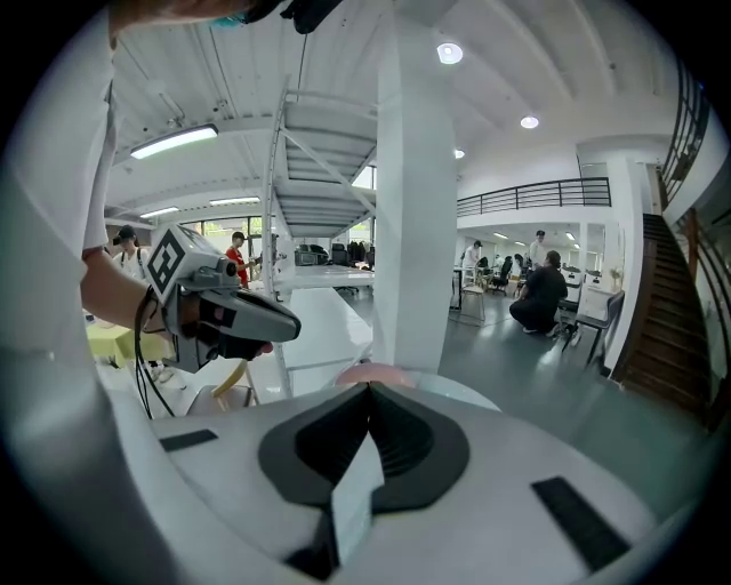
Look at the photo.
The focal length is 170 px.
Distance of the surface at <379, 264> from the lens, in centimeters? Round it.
It's about 69 cm away.

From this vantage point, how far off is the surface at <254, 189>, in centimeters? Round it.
About 292 cm.

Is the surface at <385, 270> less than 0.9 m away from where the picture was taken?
Yep.

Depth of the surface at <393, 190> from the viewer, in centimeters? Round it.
That's 54 cm.

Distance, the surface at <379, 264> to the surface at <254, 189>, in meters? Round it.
3.97 m or so.

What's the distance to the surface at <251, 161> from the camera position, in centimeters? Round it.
Depth: 219 cm.

